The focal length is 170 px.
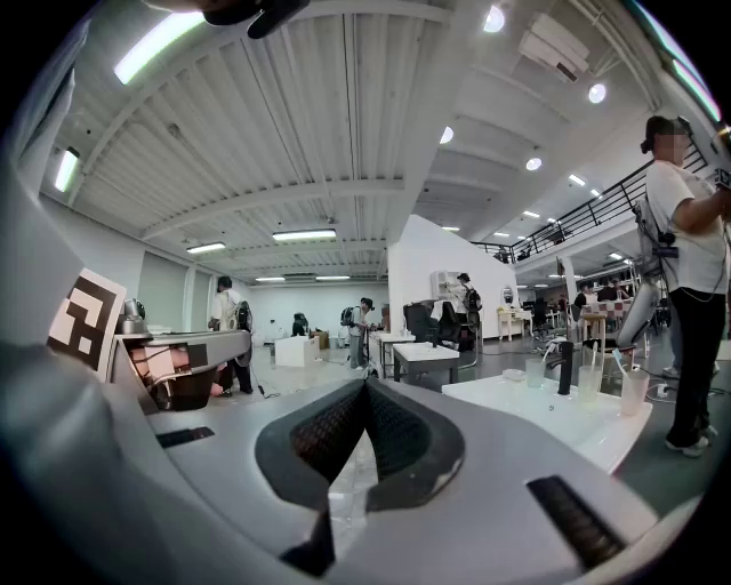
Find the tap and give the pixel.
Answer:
[565, 370]

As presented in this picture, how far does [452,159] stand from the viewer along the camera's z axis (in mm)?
4660

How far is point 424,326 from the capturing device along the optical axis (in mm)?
2813

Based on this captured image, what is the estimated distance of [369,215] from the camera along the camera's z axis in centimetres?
288.8

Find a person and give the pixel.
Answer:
(685, 264)

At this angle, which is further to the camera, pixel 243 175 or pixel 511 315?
pixel 511 315

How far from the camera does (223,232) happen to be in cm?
285.1

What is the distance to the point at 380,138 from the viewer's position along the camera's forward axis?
57.57 inches

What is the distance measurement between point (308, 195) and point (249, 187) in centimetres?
92.2

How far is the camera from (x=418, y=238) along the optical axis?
4.21 metres

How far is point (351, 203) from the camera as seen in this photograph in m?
2.56

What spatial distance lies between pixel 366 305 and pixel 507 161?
23.059ft

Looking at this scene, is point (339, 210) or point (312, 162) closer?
point (312, 162)

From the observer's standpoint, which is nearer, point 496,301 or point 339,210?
point 339,210

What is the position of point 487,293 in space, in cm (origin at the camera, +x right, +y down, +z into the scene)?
(321.1, -5.1, 410.5)

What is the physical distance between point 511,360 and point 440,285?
7.468 feet

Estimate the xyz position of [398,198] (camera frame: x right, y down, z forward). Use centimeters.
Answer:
(43.6, -139.3, 227.5)

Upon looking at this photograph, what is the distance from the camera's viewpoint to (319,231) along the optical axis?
274.1 cm

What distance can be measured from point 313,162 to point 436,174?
5627 mm
